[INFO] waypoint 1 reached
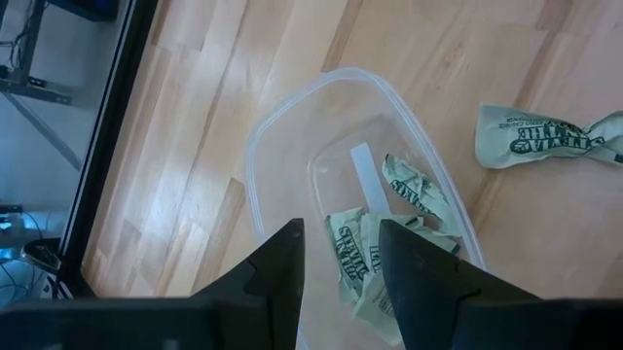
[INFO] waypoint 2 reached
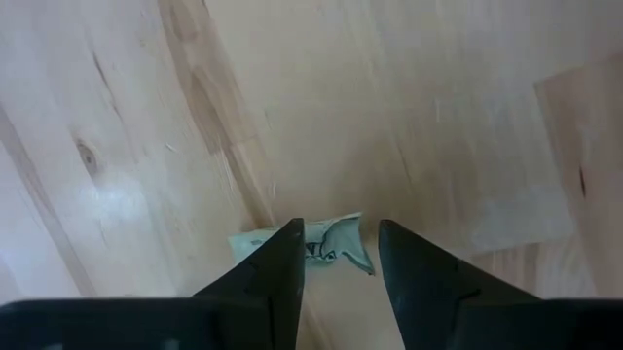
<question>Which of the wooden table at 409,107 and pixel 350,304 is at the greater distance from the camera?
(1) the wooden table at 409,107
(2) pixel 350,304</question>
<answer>2</answer>
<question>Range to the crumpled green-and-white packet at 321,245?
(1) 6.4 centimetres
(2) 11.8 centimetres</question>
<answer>2</answer>
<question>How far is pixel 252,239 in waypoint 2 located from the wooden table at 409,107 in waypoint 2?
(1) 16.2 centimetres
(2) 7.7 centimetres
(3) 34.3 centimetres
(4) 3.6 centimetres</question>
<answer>2</answer>
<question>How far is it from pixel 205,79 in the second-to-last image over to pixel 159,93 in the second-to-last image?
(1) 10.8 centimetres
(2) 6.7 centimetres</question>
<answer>2</answer>
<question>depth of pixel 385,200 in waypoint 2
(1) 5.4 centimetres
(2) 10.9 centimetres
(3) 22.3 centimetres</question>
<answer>2</answer>
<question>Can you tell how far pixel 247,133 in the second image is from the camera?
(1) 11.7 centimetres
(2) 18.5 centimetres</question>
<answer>1</answer>
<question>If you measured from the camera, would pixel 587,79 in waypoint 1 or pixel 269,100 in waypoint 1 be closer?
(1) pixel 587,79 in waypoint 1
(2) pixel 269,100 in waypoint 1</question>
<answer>1</answer>
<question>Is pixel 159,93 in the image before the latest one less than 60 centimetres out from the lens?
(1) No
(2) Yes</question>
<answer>2</answer>
